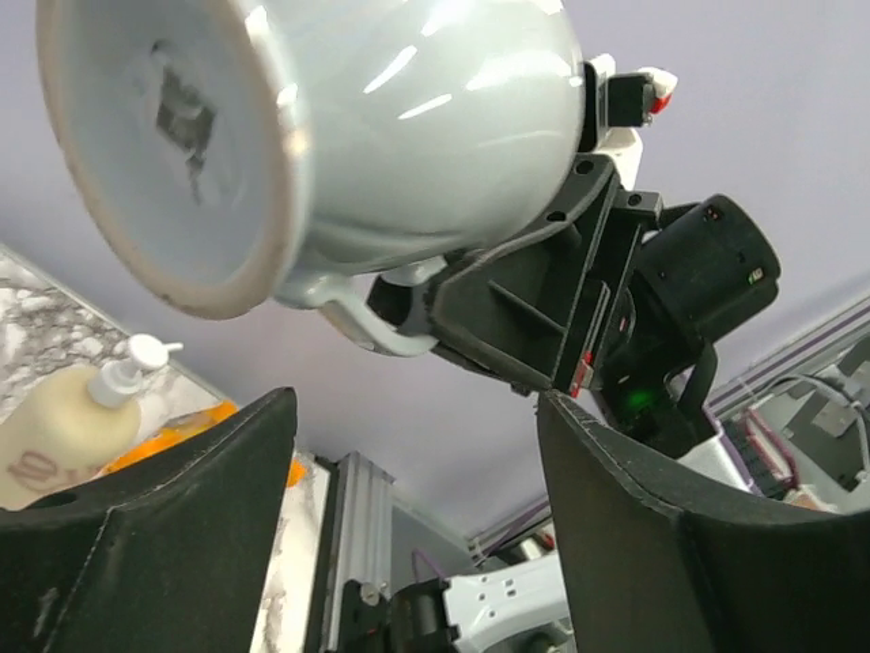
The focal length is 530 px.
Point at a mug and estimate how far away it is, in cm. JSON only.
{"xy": [261, 148], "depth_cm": 7.9}
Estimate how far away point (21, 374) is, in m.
0.497
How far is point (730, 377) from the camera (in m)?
0.773
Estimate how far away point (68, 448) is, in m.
0.380
